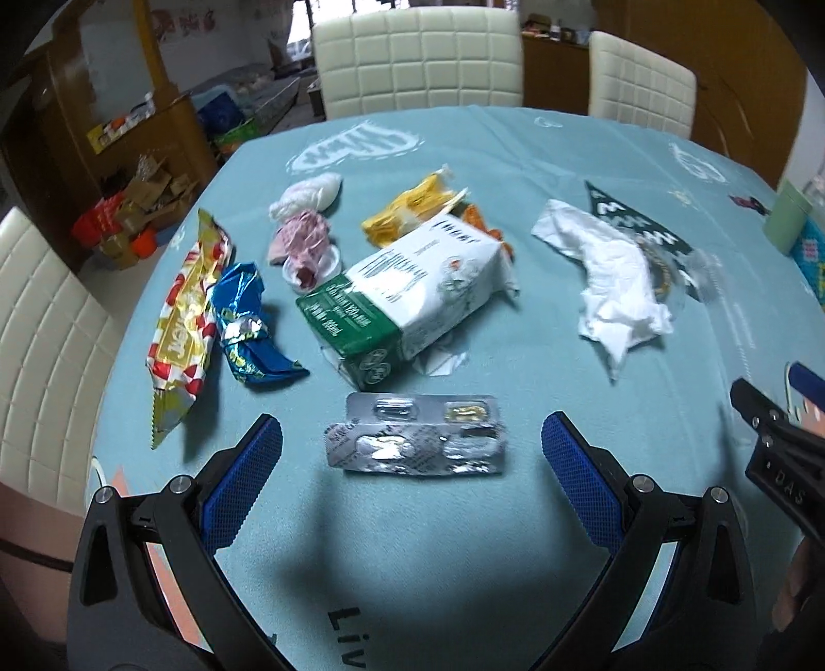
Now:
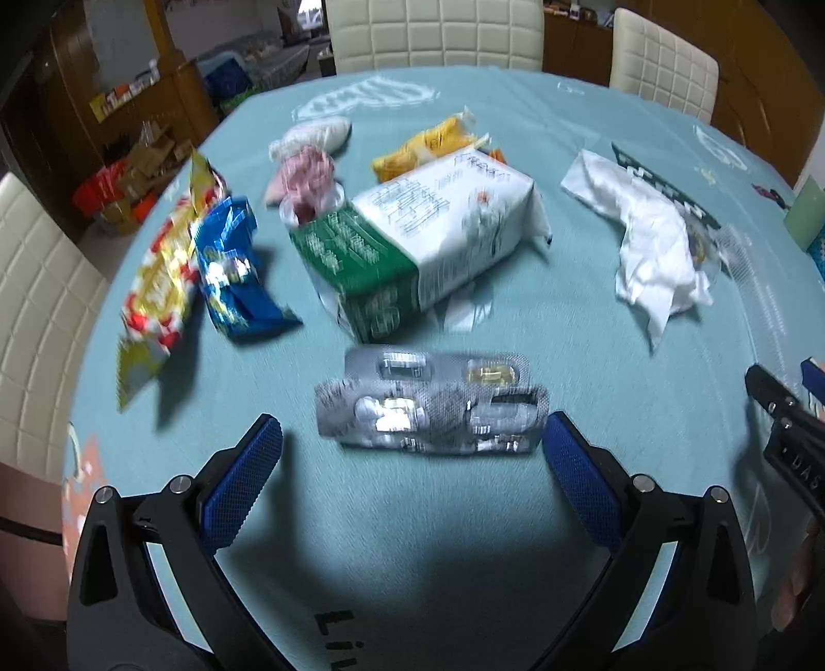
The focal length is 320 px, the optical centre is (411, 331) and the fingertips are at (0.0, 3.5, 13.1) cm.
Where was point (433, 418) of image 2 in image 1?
[416, 449]
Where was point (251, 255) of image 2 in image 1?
[261, 314]
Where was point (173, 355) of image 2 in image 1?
[198, 399]
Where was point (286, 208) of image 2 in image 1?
[289, 269]
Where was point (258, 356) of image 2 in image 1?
[272, 401]
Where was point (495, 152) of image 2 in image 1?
[472, 207]
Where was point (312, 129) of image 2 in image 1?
[307, 191]
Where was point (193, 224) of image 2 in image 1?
[205, 281]
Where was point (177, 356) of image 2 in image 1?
[200, 400]
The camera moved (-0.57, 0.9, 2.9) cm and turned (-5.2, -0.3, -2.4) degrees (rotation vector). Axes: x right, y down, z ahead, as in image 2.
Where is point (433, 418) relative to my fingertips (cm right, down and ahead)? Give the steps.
Match in image 1: (416, 449)
Lens distortion: small
Without the rotation = (416, 449) rotated by (5.2, 0.3, 2.4) degrees = (413, 417)
Disparity in x = 413 - 433 = -20 px
Pixels from centre = 413 - 411 = 2 px
Depth = (focal length * move right - pixels from centre * move ahead) / disparity = (320 * (-0.57) - 2 * 2.9) / (-20) = (-182.4 - 5.8) / (-20) = -188.2 / (-20) = 9.4 cm
Right of the camera = (x - centre x) * depth / focal length = (433 - 411) * 9.4 / 320 = 0.6 cm
Down from the camera = (y - centre y) * depth / focal length = (418 - 331) * 9.4 / 320 = 2.6 cm
Offset = (right, down, depth) - fingertips = (0.6, 2.6, 9.4) - (0.0, 3.5, 13.1) = (0.6, -0.9, -3.7) cm
Would the fingertips close on that exact spot? maybe
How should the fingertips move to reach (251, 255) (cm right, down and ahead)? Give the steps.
Match in image 1: (261, 314)
Lens distortion: too large to triangulate
Estimated depth ≈ 14.6 cm
Right of the camera ≈ -8.2 cm
Down from the camera ≈ -3.9 cm
Offset = (right, down, depth) - fingertips = (-8.2, -3.9, 14.6) - (0.0, 3.5, 13.1) = (-8.2, -7.4, 1.5) cm
Would the fingertips close on that exact spot? no
